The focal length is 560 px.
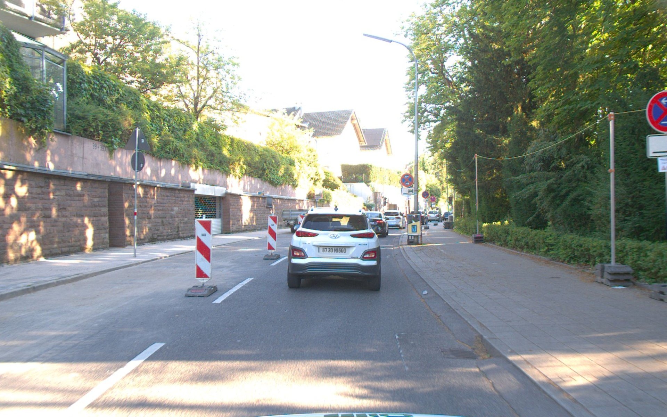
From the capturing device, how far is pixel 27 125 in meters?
15.5

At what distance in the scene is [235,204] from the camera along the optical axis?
34004mm

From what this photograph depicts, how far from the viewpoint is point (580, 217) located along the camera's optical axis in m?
16.7

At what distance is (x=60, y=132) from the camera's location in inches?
688

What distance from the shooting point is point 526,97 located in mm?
22250

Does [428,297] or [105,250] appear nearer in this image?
[428,297]

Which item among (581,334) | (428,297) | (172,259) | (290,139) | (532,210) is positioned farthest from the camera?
(290,139)

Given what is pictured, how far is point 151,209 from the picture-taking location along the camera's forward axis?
2272 centimetres

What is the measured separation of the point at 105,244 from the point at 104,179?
6.81 feet

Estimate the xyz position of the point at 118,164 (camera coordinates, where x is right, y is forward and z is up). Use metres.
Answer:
(-8.35, 21.28, 1.46)

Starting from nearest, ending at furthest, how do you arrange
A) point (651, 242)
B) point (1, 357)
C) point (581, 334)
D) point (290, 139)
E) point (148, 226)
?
point (1, 357), point (581, 334), point (651, 242), point (148, 226), point (290, 139)

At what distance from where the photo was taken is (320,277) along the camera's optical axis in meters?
10.1

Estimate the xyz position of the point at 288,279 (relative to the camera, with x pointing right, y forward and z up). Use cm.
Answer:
(-113, 1257, -159)

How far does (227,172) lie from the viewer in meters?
34.4

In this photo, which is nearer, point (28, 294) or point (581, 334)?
point (581, 334)

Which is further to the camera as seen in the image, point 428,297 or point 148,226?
point 148,226

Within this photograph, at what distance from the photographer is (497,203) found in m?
26.5

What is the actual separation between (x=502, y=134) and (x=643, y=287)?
599 inches

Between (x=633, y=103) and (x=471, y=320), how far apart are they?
767 centimetres

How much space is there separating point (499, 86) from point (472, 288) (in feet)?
56.3

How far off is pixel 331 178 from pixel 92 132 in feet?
188

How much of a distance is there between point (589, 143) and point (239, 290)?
42.8 feet

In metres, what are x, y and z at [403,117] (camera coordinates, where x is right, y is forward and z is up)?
(4.92, 42.44, 6.33)
